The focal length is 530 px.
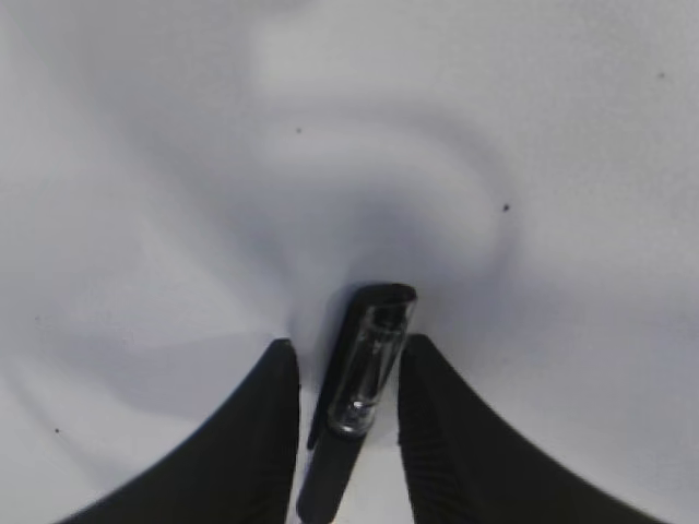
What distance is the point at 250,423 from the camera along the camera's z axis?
0.083 m

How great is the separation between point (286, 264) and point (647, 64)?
77 millimetres

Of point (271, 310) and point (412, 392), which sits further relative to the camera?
point (271, 310)

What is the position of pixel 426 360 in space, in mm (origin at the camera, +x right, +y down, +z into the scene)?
(14, 23, 103)

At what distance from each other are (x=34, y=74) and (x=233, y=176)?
0.149 feet

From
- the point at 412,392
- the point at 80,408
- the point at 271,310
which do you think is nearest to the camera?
the point at 412,392

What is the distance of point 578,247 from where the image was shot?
0.103 meters

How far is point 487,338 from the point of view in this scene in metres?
0.115

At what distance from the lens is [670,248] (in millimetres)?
100

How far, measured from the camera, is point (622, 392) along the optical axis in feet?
0.372

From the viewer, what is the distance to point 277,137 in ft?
0.347

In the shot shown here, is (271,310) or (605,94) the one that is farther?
(271,310)

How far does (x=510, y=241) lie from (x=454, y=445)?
0.044 m

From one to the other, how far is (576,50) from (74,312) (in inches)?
4.89

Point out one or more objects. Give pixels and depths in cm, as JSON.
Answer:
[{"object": "pen", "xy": [370, 361], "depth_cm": 11.3}]

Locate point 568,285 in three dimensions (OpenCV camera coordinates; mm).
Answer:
(43, 9, 107)

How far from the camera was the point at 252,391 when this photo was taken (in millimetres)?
92

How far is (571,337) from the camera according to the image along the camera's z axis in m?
0.111
